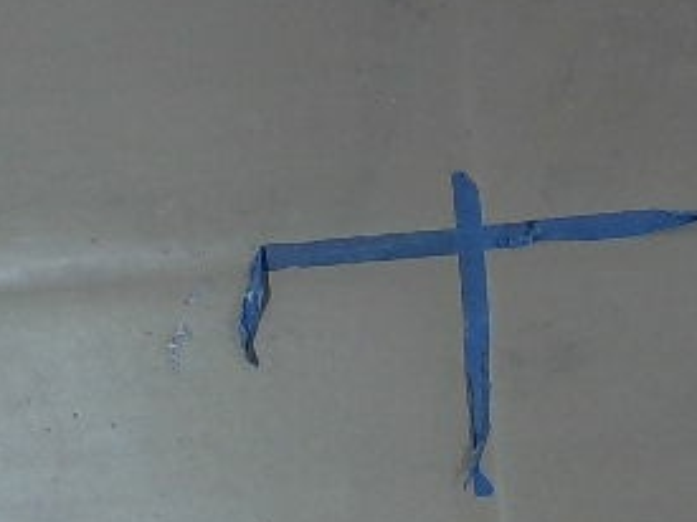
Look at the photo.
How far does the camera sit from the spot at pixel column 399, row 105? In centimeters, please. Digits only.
46
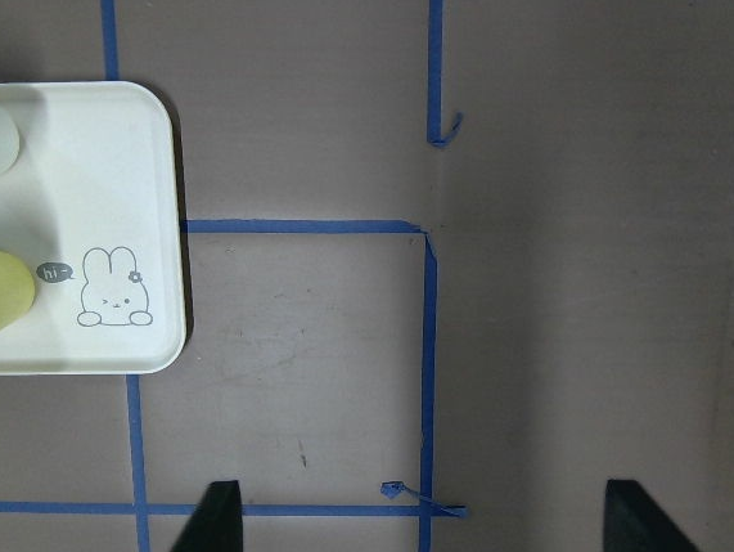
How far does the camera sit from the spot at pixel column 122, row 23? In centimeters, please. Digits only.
44
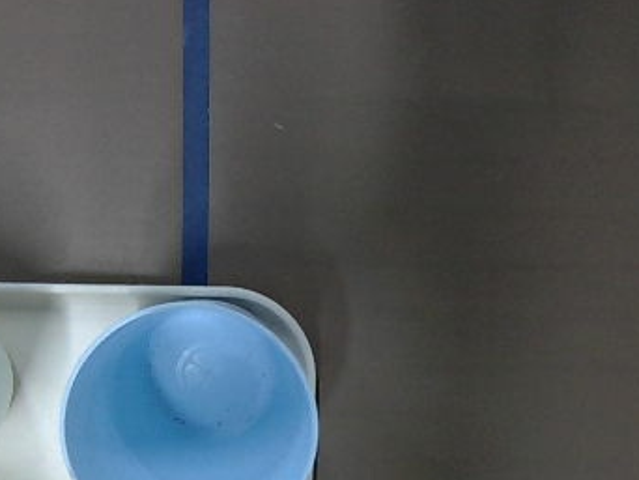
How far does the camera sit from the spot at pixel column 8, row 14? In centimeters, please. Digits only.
32
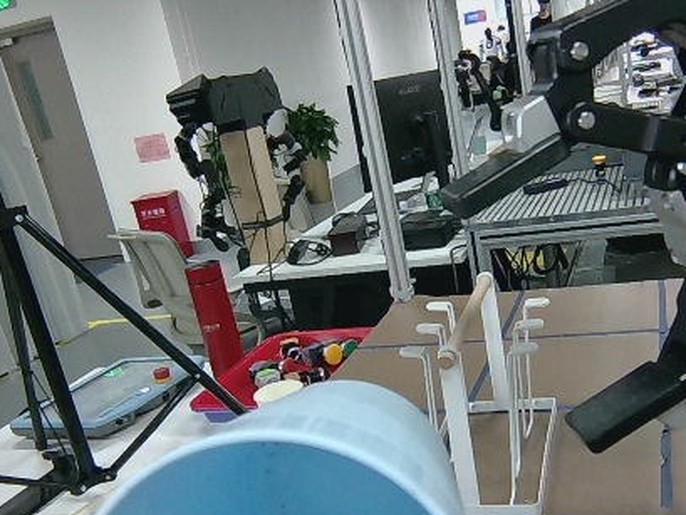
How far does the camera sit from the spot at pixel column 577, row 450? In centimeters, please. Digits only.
81
